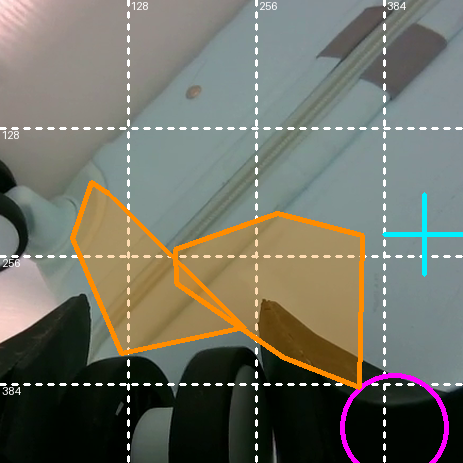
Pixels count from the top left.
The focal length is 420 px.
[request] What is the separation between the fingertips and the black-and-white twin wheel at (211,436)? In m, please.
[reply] 0.065 m
